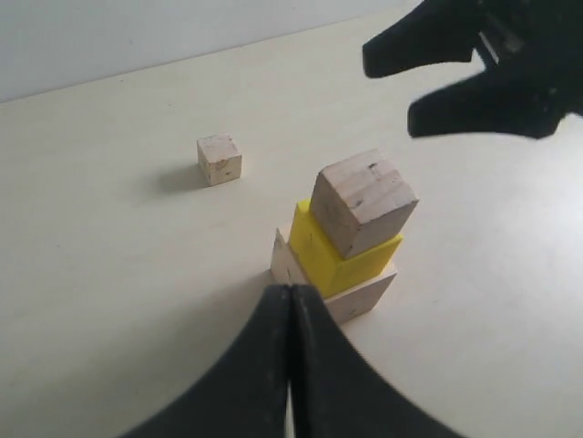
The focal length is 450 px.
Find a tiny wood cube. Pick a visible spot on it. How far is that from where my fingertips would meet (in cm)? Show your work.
Where the fingertips would meet: at (295, 318), depth: about 12.0 cm
Tiny wood cube: at (219, 159), depth: about 49.0 cm
Ahead = object depth - fingertip depth = 49.0 - 12.0 = 37.0 cm
Right of the fingertips: about -7.9 cm
Down from the fingertips: about -7.5 cm
Distance = sqrt(ahead^2 + right^2 + down^2) = sqrt(37.0^2 + (-7.9)^2 + (-7.5)^2) = 38.6 cm
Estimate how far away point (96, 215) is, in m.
0.47
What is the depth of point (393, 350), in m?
0.42
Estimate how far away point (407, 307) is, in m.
0.45
